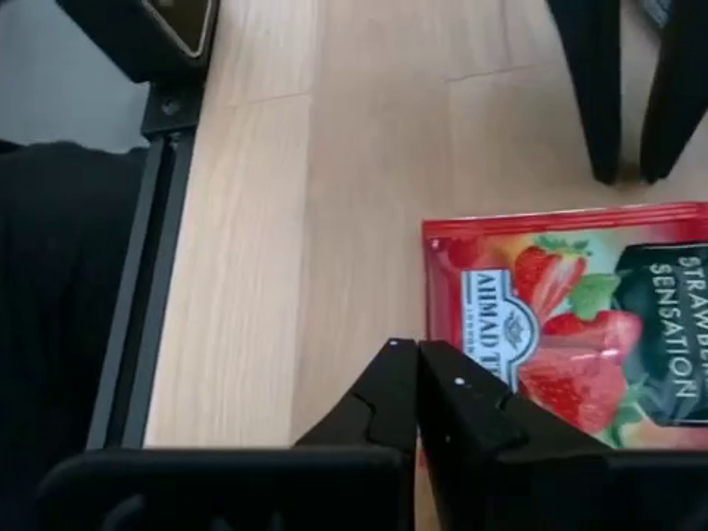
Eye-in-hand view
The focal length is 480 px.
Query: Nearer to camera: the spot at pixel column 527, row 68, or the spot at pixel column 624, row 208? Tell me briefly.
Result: It looks like the spot at pixel column 624, row 208 is nearer.
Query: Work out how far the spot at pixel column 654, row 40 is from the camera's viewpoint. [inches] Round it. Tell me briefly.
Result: Roughly 5 in from the viewpoint.
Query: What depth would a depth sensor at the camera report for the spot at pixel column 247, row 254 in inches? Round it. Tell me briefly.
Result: Looks like 6 in.
